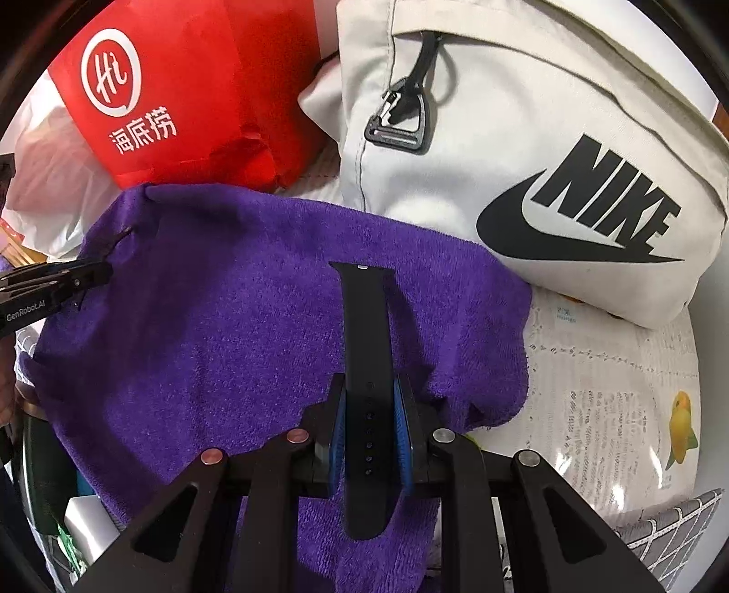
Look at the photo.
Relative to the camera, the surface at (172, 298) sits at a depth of 16 cm.
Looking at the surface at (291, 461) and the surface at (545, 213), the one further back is the surface at (545, 213).
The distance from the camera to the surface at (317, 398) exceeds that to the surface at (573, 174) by 4 cm.
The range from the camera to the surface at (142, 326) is 15 cm.
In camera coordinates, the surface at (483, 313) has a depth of 12 cm.
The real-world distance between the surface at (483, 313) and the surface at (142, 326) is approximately 22 cm.
